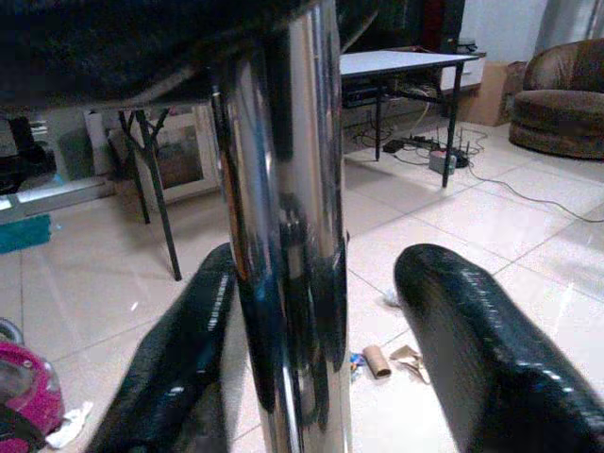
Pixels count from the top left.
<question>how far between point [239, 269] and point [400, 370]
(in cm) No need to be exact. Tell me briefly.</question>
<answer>I get 104 centimeters.</answer>
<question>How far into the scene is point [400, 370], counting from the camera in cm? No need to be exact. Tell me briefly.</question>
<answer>Its depth is about 100 centimeters.</answer>
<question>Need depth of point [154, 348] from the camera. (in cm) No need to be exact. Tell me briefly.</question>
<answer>Approximately 7 centimeters.</answer>
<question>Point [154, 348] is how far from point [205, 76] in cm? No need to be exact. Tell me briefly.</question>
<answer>Roughly 5 centimeters.</answer>
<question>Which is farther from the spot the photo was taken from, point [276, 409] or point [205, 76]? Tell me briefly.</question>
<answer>The more distant is point [276, 409].</answer>
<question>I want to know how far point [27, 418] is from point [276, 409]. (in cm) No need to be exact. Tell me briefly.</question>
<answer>Looks like 111 centimeters.</answer>
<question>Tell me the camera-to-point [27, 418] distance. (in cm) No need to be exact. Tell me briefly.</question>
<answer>Roughly 90 centimeters.</answer>
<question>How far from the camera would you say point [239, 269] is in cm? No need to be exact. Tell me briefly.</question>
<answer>Point [239, 269] sits about 7 centimeters away.</answer>
